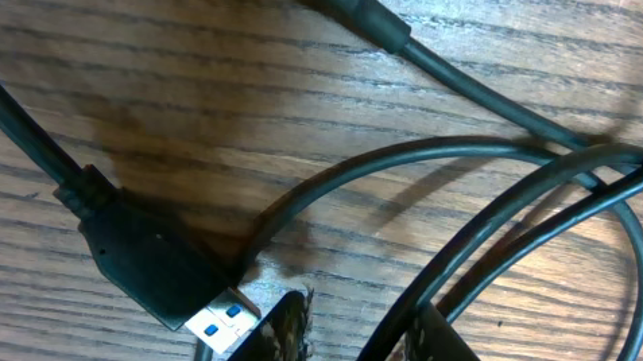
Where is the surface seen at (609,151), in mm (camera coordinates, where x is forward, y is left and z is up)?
(96, -68, 7)

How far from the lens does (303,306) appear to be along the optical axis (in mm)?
97

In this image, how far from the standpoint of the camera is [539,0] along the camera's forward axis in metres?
0.086

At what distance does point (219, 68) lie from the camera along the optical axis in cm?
8.8

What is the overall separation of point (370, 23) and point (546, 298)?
9.0 centimetres

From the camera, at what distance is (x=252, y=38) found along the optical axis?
0.086 metres

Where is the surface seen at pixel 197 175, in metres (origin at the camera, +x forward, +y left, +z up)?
(0.096, 0.026, 0.001)

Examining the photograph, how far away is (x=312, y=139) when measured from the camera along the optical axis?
0.095 metres

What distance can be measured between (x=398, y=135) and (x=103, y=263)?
66 mm

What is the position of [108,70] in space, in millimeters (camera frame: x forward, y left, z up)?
(87, 41, 21)

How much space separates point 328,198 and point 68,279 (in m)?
0.061

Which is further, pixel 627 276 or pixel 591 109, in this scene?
pixel 627 276

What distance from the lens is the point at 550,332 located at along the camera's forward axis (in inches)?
4.84

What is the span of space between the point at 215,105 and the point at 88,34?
2.6 centimetres

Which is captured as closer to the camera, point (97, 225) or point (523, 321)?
point (97, 225)

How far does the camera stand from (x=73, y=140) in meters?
0.092

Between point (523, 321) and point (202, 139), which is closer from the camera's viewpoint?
point (202, 139)

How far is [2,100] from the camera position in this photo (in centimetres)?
8.5

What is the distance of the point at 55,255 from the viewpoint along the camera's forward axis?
0.102 metres

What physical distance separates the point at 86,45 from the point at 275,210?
0.161 feet
